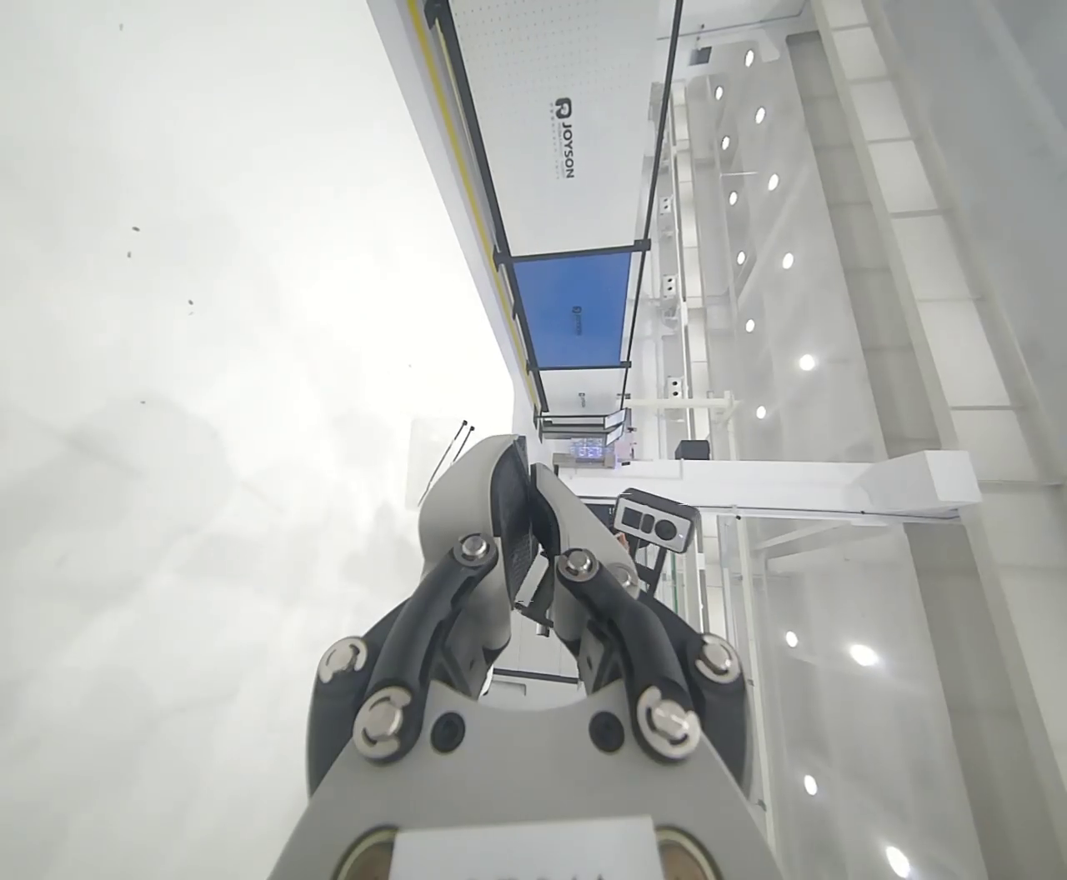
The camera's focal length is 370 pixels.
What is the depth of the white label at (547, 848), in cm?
4.5
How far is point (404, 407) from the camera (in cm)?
36.0
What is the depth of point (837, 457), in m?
3.381
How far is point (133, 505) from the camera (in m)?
0.147
